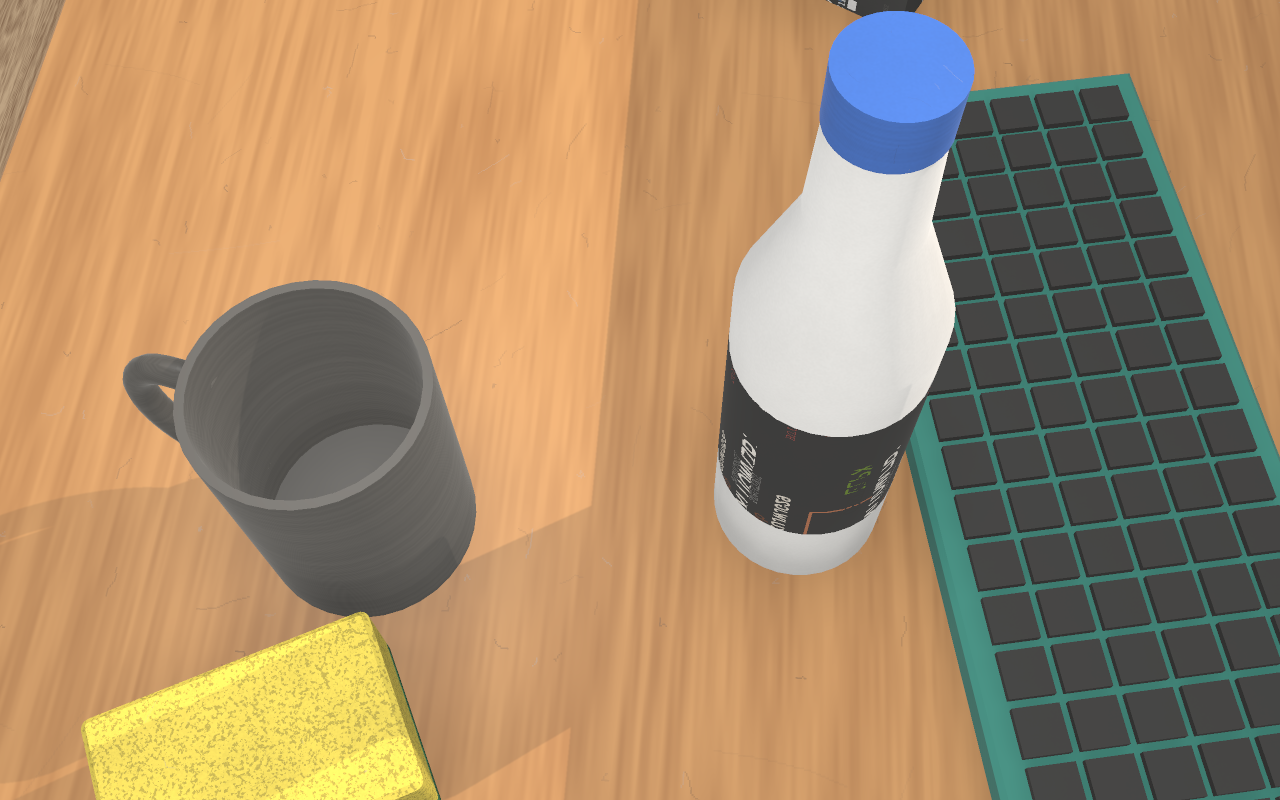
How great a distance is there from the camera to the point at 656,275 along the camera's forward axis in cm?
51.5

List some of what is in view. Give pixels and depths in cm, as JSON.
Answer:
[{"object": "bottle", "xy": [843, 304], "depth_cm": 31.3}]

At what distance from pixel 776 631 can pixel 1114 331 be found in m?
0.17

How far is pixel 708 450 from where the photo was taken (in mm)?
480

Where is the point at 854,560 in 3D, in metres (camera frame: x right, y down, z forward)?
(0.077, 0.057, 0.459)

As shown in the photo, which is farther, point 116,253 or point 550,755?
point 116,253

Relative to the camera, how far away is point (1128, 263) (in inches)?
19.47

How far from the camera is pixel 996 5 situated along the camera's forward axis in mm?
578

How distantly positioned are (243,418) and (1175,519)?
0.32m

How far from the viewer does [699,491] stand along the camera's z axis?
0.47 metres

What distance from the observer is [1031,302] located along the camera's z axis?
487 millimetres

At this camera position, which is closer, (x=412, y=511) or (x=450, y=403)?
(x=412, y=511)

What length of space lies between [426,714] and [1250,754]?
0.883 ft

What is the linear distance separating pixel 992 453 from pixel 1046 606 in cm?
5.9

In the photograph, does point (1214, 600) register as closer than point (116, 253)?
Yes

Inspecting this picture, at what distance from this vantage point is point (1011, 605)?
0.43m

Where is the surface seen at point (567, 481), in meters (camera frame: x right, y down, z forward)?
(-0.027, 0.030, 0.475)

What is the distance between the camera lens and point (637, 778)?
42.6cm
